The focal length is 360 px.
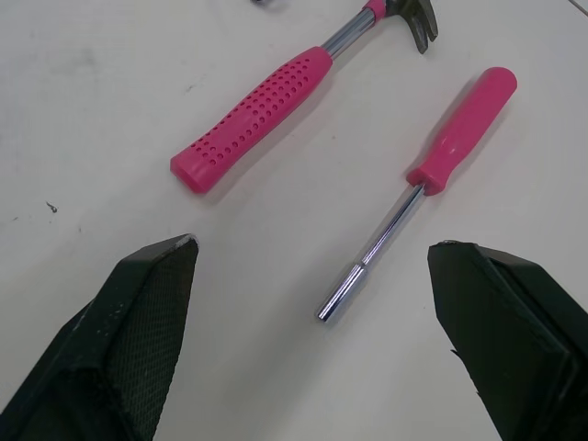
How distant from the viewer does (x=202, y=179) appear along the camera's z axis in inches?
6.46

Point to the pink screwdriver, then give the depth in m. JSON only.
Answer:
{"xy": [433, 175], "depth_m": 0.180}

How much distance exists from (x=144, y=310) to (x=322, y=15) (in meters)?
0.20

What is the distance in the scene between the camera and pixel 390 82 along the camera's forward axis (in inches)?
8.03

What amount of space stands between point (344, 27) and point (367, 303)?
0.15 meters

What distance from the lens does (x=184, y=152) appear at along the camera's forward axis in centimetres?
16.6

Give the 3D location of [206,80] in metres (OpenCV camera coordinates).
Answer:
(-0.046, -0.074, 0.188)

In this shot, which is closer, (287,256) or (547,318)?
(547,318)

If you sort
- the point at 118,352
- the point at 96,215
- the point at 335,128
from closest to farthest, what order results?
the point at 118,352 → the point at 96,215 → the point at 335,128

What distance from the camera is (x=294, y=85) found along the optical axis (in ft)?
0.59

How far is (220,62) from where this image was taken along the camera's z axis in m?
0.19

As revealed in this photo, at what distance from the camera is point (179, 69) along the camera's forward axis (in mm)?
187

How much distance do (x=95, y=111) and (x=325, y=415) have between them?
18.2 centimetres

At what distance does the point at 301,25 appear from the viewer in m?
0.20

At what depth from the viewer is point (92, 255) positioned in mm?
163

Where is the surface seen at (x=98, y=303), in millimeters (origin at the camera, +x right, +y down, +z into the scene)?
(-35, 14, 63)

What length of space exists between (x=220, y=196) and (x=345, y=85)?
0.09 meters

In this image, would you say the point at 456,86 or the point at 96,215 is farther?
the point at 456,86
